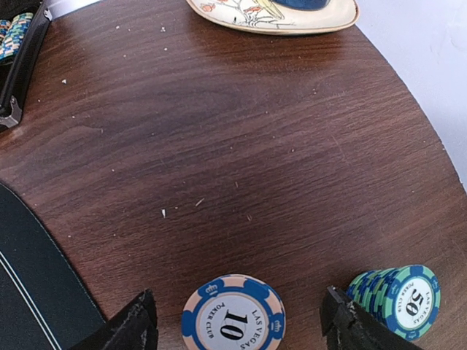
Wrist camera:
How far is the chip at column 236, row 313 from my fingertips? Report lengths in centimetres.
The fingertips are 0.9 centimetres from the chip at column 236, row 313.

